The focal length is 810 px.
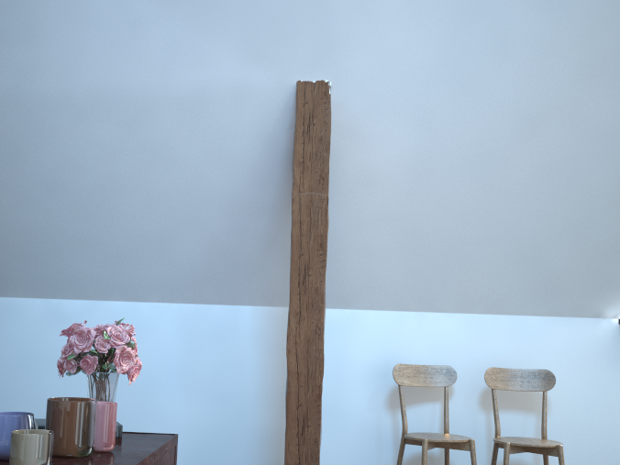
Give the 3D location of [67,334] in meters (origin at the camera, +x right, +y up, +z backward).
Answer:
(-0.69, -0.29, -2.28)

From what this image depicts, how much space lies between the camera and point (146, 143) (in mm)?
3585

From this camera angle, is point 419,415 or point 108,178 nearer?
point 108,178

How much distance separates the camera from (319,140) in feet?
11.2

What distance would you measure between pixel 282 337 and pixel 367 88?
134 cm

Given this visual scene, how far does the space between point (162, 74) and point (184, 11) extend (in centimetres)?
29

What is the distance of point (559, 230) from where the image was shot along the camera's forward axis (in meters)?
3.80

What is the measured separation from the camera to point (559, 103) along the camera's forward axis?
11.3 ft

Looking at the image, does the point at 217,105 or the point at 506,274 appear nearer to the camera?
the point at 217,105

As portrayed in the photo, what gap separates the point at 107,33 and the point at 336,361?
6.22 feet

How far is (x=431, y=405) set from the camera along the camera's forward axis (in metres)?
4.02

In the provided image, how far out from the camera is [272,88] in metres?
3.43

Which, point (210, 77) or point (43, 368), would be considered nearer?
point (210, 77)

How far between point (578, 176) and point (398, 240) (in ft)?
2.75

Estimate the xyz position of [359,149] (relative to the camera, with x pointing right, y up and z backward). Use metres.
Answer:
(0.22, 0.37, -3.58)

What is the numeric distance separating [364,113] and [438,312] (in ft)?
3.77

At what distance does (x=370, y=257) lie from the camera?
154 inches

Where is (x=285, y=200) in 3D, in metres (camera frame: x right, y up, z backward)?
(-0.11, 0.15, -3.74)

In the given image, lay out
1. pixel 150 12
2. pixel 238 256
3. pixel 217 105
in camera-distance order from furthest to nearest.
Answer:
pixel 238 256 → pixel 217 105 → pixel 150 12

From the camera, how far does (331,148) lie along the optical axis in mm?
3585

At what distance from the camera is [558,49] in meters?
3.33

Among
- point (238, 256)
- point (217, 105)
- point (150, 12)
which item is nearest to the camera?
point (150, 12)

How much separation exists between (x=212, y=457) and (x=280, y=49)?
200 centimetres
